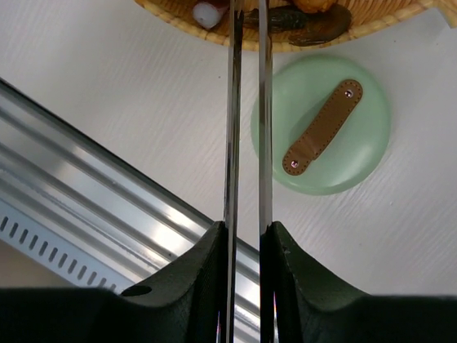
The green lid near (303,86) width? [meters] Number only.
0.087
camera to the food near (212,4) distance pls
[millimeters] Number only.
214
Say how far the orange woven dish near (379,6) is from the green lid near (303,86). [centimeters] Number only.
7.1
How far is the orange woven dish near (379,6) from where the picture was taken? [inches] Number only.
8.3
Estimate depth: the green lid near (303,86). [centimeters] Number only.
23.5
